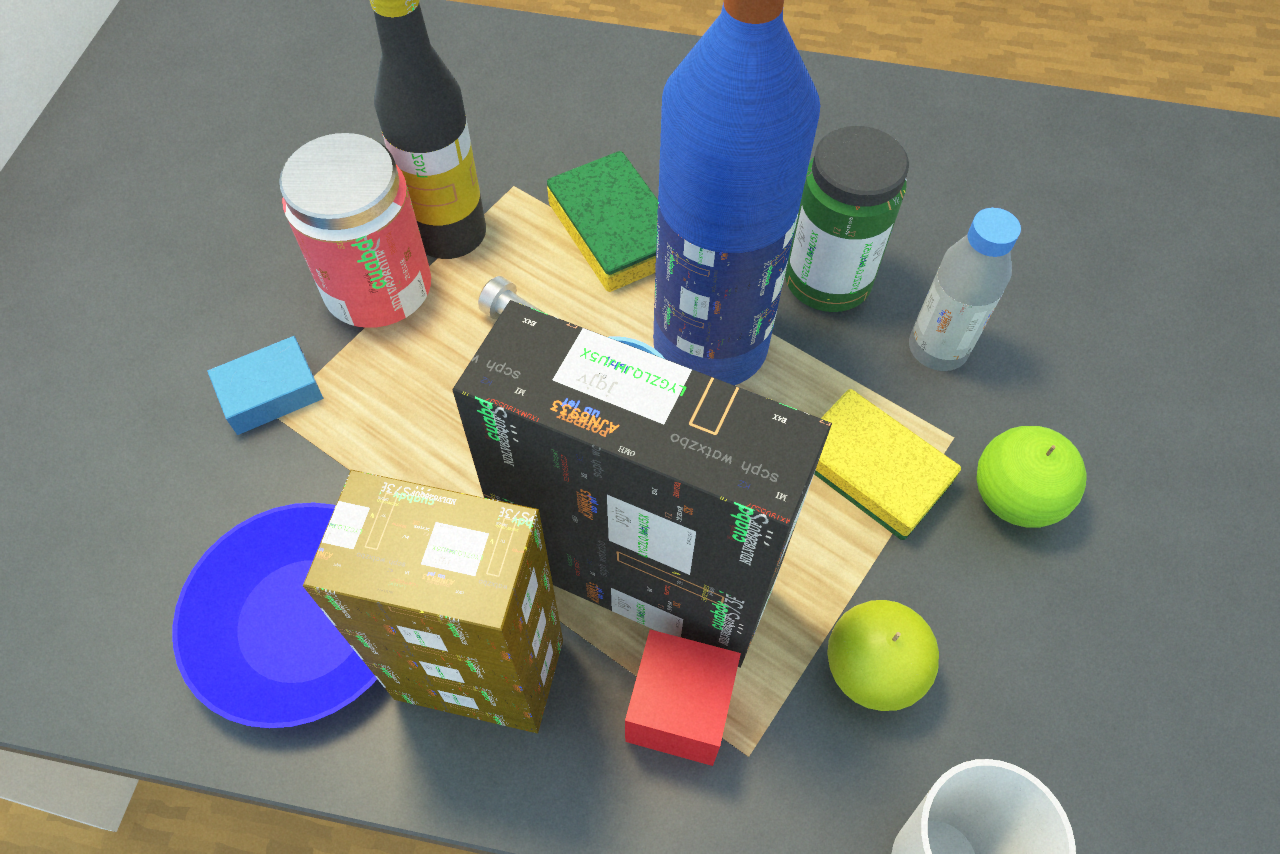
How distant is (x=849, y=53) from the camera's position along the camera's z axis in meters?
1.881

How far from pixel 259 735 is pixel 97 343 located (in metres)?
0.338

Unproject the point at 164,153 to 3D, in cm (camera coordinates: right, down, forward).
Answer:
(-40.5, -23.3, 84.5)

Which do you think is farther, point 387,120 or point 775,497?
point 387,120

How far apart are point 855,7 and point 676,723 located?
175.1 cm

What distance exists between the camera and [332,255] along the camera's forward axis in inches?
26.63

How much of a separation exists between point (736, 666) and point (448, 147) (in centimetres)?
40.3

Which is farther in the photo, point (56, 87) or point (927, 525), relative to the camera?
point (56, 87)

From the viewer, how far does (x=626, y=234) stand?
2.519 feet

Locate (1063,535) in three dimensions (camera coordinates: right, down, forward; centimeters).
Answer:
(28.9, 7.4, 67.9)

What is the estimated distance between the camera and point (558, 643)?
2.031 feet

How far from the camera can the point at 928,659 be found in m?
0.581

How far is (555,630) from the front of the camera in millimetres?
595

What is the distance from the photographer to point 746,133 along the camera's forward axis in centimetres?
52.3

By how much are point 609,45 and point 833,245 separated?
1.162 ft

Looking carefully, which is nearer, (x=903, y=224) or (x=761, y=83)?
(x=761, y=83)

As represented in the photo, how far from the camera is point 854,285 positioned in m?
0.736
